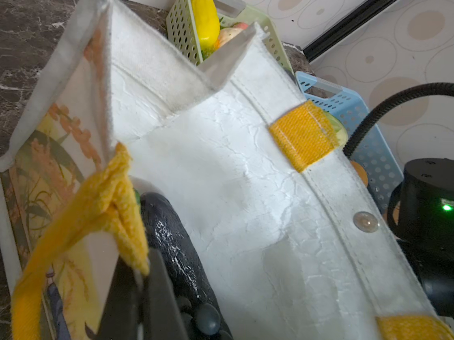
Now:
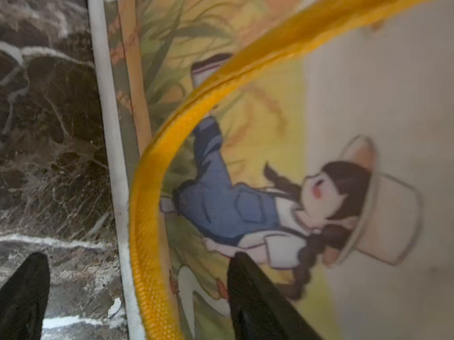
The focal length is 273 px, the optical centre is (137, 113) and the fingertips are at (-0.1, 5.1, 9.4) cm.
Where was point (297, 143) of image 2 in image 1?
[95, 306]
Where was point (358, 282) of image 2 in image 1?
out of view
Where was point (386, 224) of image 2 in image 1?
out of view
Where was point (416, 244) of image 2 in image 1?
out of view
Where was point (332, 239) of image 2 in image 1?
out of view
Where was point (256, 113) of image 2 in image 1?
[73, 280]
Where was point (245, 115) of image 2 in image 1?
[69, 282]
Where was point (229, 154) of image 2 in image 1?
[67, 315]
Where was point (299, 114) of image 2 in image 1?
[91, 280]
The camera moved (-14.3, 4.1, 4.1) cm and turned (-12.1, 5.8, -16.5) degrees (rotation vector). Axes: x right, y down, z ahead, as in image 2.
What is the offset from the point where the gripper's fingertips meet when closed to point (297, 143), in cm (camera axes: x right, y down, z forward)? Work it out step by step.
In image 1: (95, 306)
Lens distortion: small
With the camera's turn undone = (95, 306) rotated by (12.1, -5.8, 16.5) degrees = (31, 213)
Parallax in x = 31 - 297 = -266 px
Pixels from centre = 31 - 137 = -106 px
Depth = (focal length × move right - pixels from centre × move ahead) / parallax = (273 × (-14.3) - (-106) × 4.1) / (-266) = (-3903.9 - (-434.6)) / (-266) = -3469.3 / (-266) = 13.0 cm
Right of the camera = (x - centre x) × depth / focal length = (297 - 137) × 13.0 / 273 = 7.6 cm
Down from the camera = (y - centre y) × depth / focal length = (143 - 113) × 13.0 / 273 = 1.4 cm
Offset = (right, down, depth) - fingertips = (7.6, 1.4, 13.0) - (-0.1, 5.1, 9.4) = (7.7, -3.7, 3.6) cm
Would the fingertips close on that exact spot? no
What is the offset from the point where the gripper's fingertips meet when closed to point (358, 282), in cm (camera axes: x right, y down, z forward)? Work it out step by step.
In image 1: out of view, so can't triangulate
Depth by eye ≈ 11.1 cm
Right of the camera ≈ 9.1 cm
Down from the camera ≈ 6.5 cm
Offset = (right, down, depth) - fingertips = (9.1, 6.5, 11.1) - (-0.1, 5.1, 9.4) = (9.2, 1.4, 1.7) cm
Would the fingertips close on that exact spot? no
